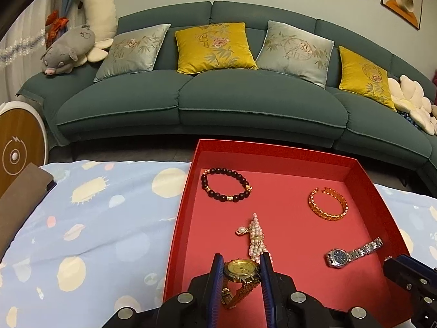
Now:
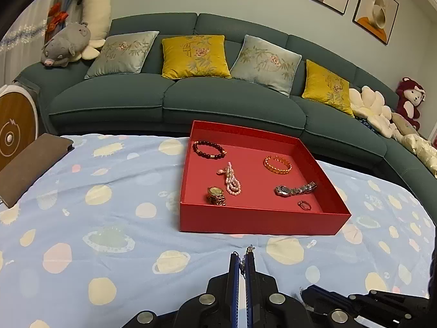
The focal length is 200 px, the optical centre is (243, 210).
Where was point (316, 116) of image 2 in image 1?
[358, 112]
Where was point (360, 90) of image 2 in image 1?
[399, 80]
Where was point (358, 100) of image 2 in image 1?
[397, 92]
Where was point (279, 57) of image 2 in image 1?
[309, 44]
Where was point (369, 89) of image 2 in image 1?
[407, 79]
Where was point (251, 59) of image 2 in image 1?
[278, 47]
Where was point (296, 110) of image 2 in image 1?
[336, 105]
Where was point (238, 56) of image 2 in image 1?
[263, 44]
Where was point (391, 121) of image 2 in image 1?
[431, 114]
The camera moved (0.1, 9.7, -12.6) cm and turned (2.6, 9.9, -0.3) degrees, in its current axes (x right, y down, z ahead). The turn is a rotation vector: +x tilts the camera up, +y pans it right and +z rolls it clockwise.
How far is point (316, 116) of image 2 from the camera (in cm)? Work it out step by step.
In image 1: (358, 112)
Lens distortion: too large to triangulate
Estimated depth ≈ 93.8 cm
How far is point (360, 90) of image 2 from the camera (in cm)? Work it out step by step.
In image 1: (399, 80)
Lens distortion: too large to triangulate
Estimated depth ≈ 130.4 cm
